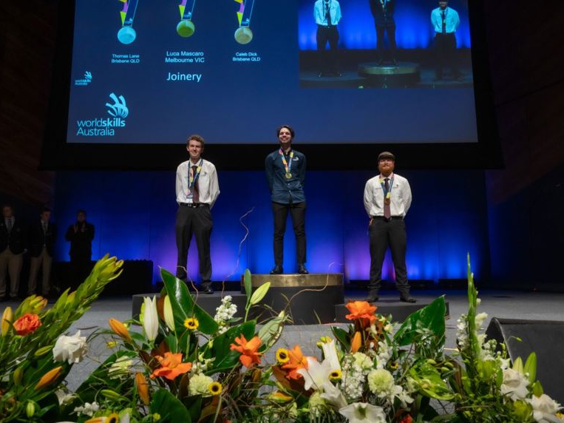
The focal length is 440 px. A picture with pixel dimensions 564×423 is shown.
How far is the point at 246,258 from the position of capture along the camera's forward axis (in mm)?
7654

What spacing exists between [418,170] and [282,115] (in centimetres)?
349

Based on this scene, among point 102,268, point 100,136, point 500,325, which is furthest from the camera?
point 100,136

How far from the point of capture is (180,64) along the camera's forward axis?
5.69 metres

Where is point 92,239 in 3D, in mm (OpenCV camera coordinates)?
(-2910, 425, 6715)

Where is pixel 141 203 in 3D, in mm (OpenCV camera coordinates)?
(-2496, -138, 7779)

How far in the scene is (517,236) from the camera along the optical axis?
24.2 ft

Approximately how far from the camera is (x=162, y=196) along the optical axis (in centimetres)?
782

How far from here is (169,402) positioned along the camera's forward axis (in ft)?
1.49

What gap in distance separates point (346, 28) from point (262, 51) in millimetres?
1252

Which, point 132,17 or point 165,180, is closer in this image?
point 132,17

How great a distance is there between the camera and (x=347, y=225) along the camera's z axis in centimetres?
787

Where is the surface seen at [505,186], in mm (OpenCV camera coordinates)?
(3958, -439, 7662)

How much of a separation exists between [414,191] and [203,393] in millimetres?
7997

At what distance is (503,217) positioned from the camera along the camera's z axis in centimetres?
771

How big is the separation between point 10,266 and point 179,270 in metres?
3.51

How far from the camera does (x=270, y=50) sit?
576 cm

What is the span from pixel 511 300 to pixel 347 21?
423cm

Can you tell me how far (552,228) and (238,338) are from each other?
293 inches

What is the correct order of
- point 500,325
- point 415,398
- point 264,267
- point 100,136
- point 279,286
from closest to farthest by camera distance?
point 415,398
point 500,325
point 279,286
point 100,136
point 264,267

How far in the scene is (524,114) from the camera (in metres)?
7.27

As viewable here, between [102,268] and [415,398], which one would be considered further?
[415,398]

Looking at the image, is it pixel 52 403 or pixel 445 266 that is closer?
pixel 52 403
